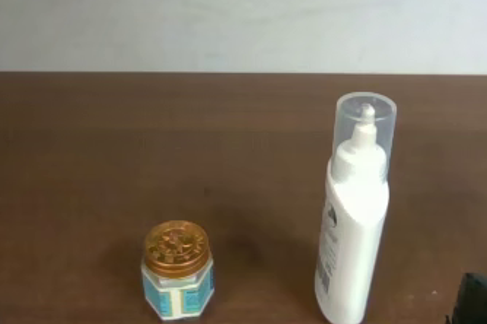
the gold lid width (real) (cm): 3.8
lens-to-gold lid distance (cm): 27.5
